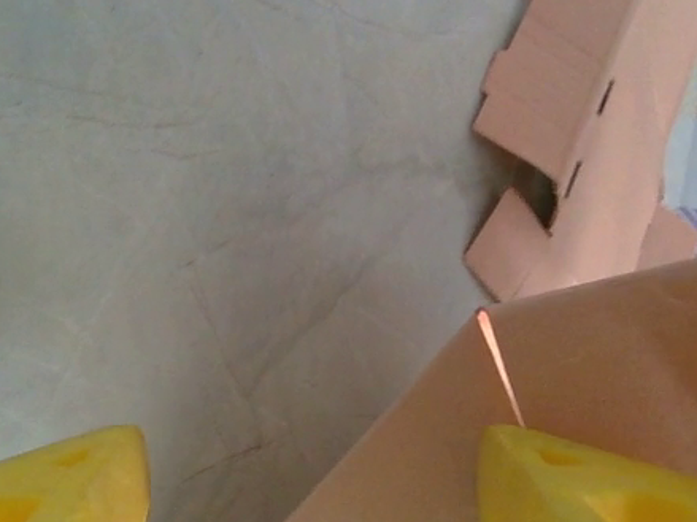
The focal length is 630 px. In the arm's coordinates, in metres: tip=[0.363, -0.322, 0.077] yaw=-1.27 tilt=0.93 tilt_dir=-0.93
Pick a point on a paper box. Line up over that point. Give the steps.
Paper box: pixel (677, 365)
Where the gripper would land: (105, 372)
Gap right in the image ≈ 0.022 m
Gap up in the image ≈ 0.018 m
Image right, in the arm's axes = (cos(yaw), sin(yaw)) = (cos(-1.27), sin(-1.27)) = (0.296, -0.955)
Image up, in the arm's axes = (-sin(yaw), cos(yaw)) = (0.955, 0.296)
Move = gap right × image right + gap up × image up = 0.022 × (0.296, -0.955) + 0.018 × (0.955, 0.296) = (0.024, -0.016) m
New position = tip + move = (0.363, -0.322) + (0.024, -0.016) = (0.387, -0.338) m
Length of the move = √(0.024² + (-0.016)²) = 0.029 m
Lined up before moving (within 0.02 m)? 0.029 ≥ 0.02, so no
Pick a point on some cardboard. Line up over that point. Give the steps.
Cardboard: pixel (586, 88)
Where the gripper would land: (105, 372)
Gap right in the image ≈ 0.192 m
Gap up in the image ≈ 0.059 m
Image right, in the arm's axes = (cos(yaw), sin(yaw)) = (cos(-1.27), sin(-1.27)) = (0.296, -0.955)
Image up, in the arm's axes = (-sin(yaw), cos(yaw)) = (0.955, 0.296)
Move = gap right × image right + gap up × image up = 0.192 × (0.296, -0.955) + 0.059 × (0.955, 0.296) = (0.113, -0.166) m
New position = tip + move = (0.363, -0.322) + (0.113, -0.166) = (0.476, -0.488) m
Length of the move = √(0.113² + (-0.166)²) = 0.201 m
Lined up before moving (within 0.02 m)? 0.201 ≥ 0.02, so no
